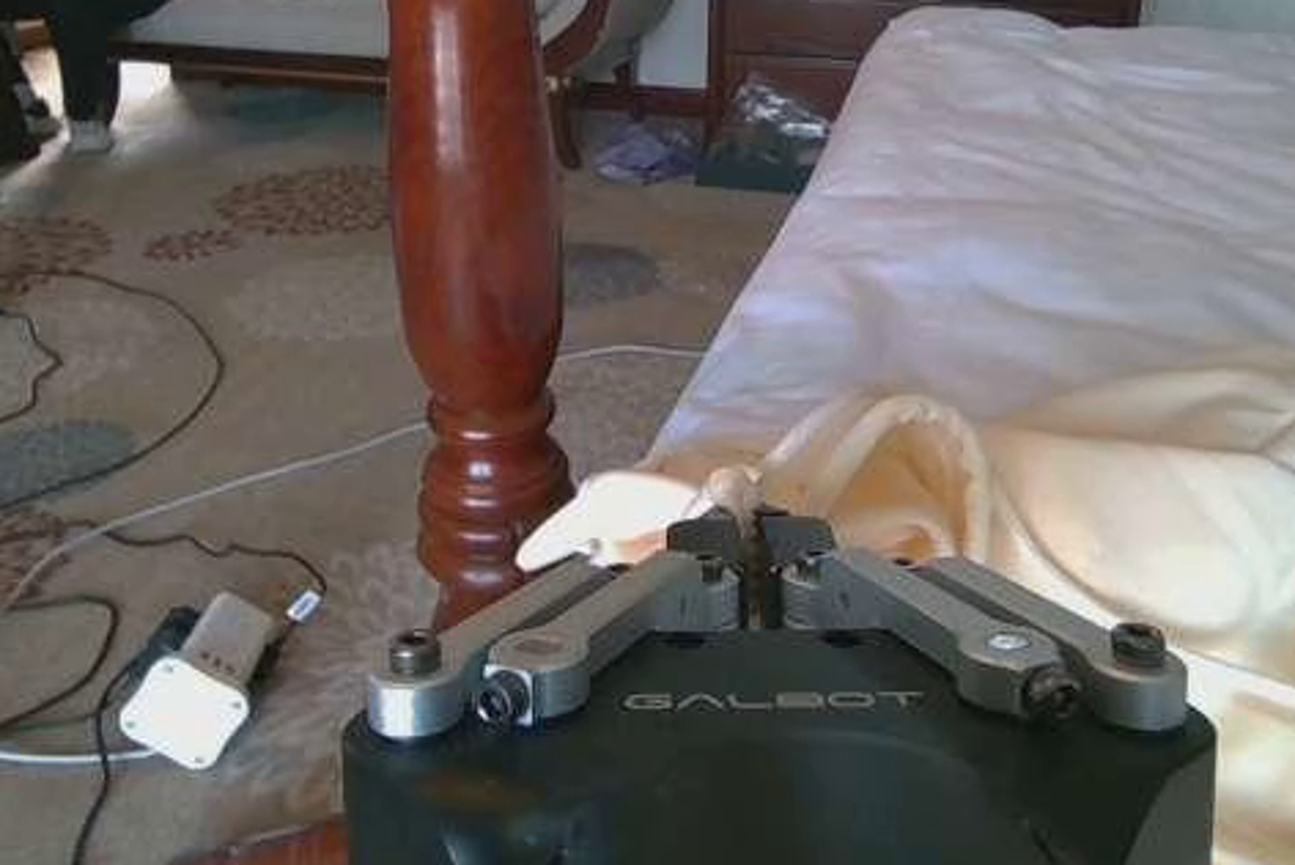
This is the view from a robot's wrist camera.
How wide must the gripper open to fit around the white adapter? Roughly is fine. Answer in a sentence.
Answer:
I'd estimate 4 inches.
